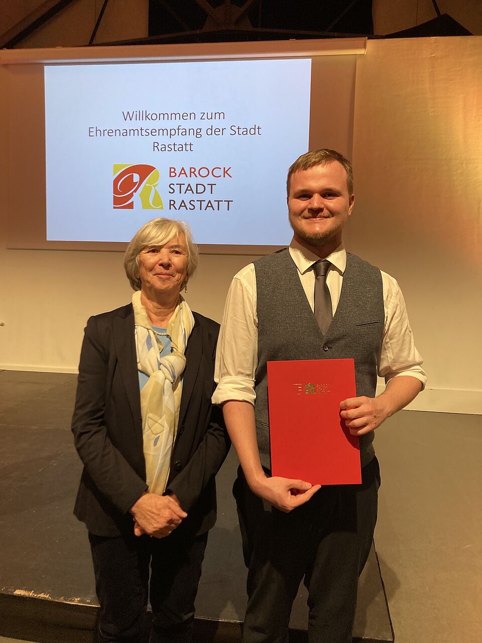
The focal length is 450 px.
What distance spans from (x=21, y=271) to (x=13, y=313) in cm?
42

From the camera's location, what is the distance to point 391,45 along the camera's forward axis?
3641 millimetres

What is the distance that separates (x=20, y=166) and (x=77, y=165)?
59 centimetres

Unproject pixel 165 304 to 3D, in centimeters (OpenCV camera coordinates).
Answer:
(-20, -4, 119)

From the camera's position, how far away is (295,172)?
102cm

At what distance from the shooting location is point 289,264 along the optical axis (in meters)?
1.05

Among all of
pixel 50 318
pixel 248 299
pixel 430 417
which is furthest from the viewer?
pixel 50 318

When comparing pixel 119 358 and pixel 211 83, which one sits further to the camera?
pixel 211 83

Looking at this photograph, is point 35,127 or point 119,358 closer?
point 119,358

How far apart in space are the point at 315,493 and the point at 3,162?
4485mm

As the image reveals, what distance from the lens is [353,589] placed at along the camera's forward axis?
106 cm

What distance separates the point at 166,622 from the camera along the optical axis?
1152 millimetres

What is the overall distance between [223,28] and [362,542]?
439 centimetres

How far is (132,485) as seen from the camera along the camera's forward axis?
1051 millimetres

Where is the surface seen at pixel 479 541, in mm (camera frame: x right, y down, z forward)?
(1082, 998, 2049)

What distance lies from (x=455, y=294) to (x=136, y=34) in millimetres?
4366

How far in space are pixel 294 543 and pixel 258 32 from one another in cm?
415

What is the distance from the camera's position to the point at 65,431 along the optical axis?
10.1ft

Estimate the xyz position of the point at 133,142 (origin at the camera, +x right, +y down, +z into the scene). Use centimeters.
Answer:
(-94, -158, 398)

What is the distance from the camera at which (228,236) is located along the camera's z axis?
13.0ft

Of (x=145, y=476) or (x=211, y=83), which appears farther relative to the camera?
(x=211, y=83)

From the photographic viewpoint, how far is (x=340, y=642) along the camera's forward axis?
107 cm

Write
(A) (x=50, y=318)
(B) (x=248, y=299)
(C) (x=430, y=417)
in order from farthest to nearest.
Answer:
(A) (x=50, y=318), (C) (x=430, y=417), (B) (x=248, y=299)
